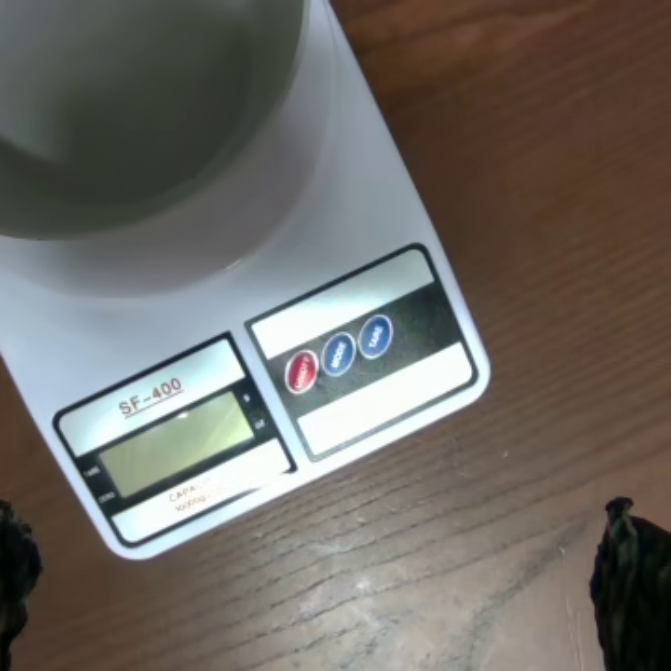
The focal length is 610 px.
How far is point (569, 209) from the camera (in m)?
0.234
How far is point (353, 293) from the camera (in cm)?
20.9
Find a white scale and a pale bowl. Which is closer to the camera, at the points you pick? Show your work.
White scale: pixel (353, 403), depth ≈ 21.5 cm
Pale bowl: pixel (73, 112), depth ≈ 18.5 cm
Compare the depths: 18.5 < 21.5
Answer: pale bowl
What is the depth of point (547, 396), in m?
0.236
